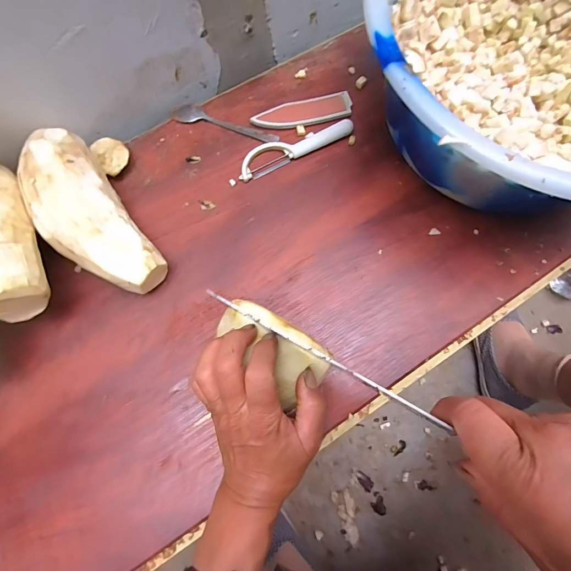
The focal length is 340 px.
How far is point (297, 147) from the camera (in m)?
0.390
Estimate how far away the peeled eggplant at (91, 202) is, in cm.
33.5
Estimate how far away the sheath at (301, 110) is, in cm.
40.7
